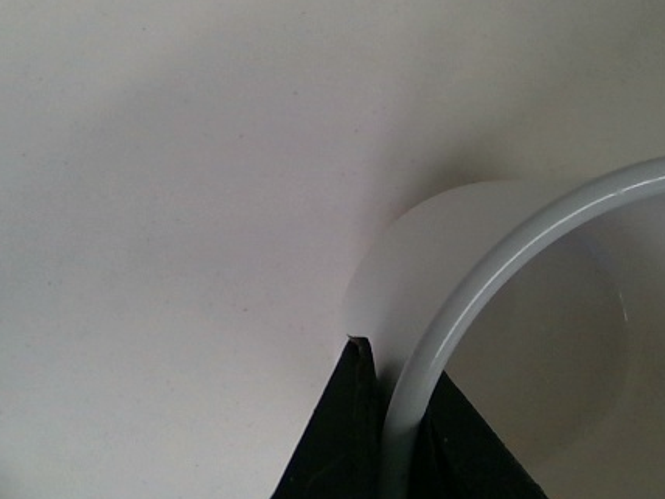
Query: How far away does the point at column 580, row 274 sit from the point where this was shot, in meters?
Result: 0.170 m
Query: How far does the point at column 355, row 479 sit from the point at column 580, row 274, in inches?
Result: 4.8 in
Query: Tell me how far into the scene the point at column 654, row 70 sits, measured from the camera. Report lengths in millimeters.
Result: 181 mm
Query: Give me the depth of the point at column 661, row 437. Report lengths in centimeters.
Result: 15.1 cm
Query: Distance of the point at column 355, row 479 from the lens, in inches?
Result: 2.7 in
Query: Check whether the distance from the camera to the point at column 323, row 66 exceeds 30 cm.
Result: no
